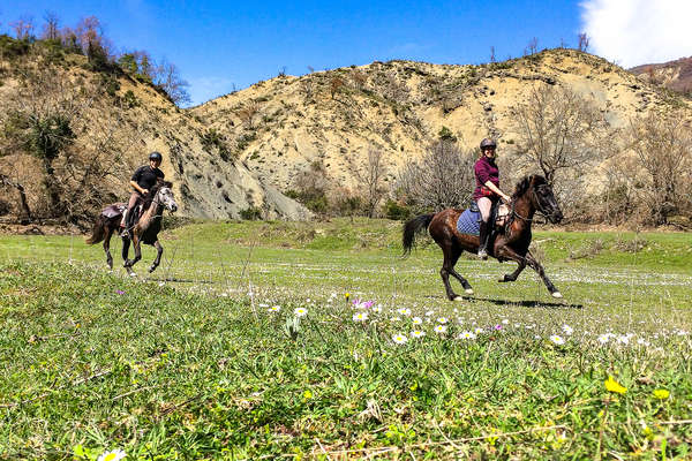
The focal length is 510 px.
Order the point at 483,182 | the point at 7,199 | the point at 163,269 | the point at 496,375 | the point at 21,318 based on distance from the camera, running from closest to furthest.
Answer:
the point at 496,375, the point at 21,318, the point at 483,182, the point at 163,269, the point at 7,199

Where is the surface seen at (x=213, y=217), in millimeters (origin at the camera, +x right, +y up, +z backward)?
(-14183, 1424, -54312)

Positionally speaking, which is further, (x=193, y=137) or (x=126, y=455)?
(x=193, y=137)

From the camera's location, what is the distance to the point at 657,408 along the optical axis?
240 cm

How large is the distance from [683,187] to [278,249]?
33988mm

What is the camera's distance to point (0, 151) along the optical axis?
3809cm

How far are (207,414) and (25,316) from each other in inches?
217

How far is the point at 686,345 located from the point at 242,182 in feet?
199

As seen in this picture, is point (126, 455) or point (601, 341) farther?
point (601, 341)

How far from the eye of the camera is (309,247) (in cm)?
3631

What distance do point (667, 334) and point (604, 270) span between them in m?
18.7

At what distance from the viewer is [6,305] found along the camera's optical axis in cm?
773

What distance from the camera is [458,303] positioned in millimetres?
11203

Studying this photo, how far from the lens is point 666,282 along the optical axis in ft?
55.5

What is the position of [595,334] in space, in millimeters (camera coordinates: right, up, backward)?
(2843, -1188, -5758)

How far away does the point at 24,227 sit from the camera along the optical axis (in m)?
34.2

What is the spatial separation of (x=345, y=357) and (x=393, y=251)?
29316mm

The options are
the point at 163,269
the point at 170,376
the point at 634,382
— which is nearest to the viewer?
the point at 634,382

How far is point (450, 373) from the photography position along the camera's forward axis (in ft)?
11.3

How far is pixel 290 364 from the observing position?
3756mm

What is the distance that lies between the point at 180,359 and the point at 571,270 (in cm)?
2198

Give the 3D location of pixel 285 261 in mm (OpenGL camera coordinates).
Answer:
(-2844, -1435, -23750)

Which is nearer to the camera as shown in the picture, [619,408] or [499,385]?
[619,408]
